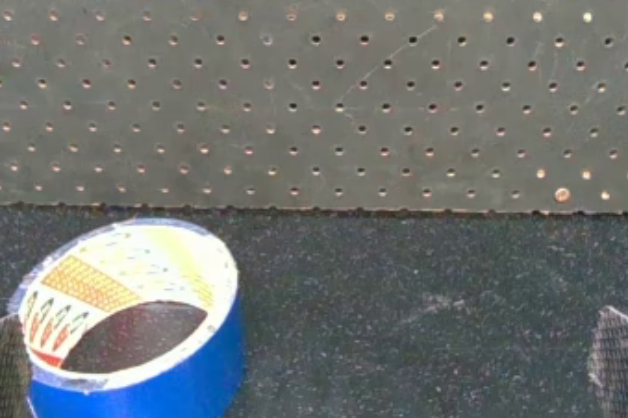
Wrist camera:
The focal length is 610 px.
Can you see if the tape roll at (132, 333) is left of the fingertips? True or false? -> True.
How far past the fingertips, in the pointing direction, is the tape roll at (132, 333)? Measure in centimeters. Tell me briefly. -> Something like 13.2 centimeters.
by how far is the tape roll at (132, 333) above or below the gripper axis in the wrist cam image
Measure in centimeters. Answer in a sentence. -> That's 14.5 centimeters down, gripper frame.
